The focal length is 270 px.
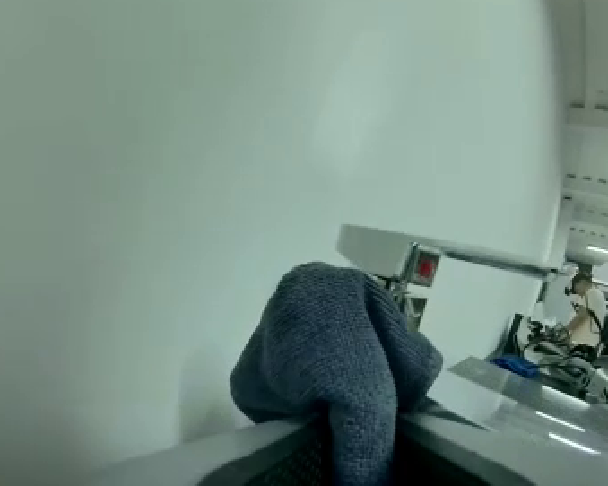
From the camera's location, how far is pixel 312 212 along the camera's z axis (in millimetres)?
183

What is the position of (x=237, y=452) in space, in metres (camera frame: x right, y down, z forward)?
(-0.022, 0.059, 0.064)

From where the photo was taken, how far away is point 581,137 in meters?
1.803

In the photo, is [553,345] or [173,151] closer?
[173,151]

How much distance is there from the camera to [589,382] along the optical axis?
0.471 meters

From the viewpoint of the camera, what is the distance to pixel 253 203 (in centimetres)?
15.4

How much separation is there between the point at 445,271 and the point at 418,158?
0.202 m

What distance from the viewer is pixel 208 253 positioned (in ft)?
0.467

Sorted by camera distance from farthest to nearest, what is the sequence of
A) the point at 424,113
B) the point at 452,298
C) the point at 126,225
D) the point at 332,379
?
the point at 452,298, the point at 424,113, the point at 126,225, the point at 332,379

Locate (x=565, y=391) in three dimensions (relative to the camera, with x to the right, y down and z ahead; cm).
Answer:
(81.3, 44.9, 52.2)

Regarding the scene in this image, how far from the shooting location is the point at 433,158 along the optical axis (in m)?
0.278

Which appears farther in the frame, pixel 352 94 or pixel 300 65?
pixel 352 94

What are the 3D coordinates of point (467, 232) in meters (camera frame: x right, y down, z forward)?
(0.264, -0.024, 0.393)

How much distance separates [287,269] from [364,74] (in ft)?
0.511

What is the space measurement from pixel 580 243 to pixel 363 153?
5.675 metres

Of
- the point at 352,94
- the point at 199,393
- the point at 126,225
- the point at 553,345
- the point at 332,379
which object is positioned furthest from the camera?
the point at 553,345

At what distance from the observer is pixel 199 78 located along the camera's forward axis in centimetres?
12.1

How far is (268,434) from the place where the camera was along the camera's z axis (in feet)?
0.252

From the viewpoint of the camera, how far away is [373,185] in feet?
0.717

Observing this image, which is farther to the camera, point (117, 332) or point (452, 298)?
point (452, 298)

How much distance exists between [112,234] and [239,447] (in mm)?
101

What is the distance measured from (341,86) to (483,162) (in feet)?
1.148

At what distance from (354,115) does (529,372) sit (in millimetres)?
1002
